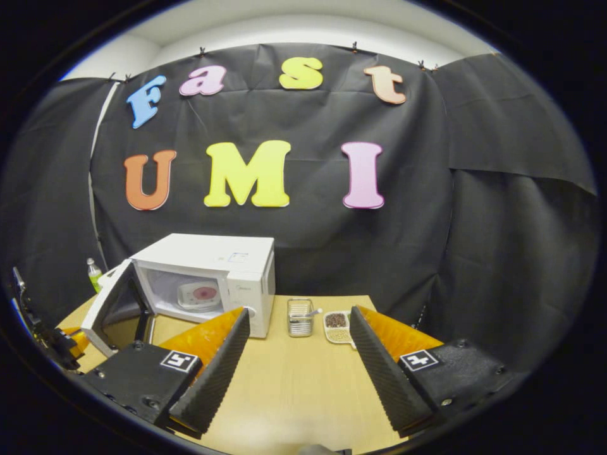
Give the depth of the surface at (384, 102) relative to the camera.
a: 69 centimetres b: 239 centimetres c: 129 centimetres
a
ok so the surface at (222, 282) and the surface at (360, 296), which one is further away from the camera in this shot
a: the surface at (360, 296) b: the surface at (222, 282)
a
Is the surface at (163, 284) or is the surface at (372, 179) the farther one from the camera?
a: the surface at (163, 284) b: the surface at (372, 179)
b
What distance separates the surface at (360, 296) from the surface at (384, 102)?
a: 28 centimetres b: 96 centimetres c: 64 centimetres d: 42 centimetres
b
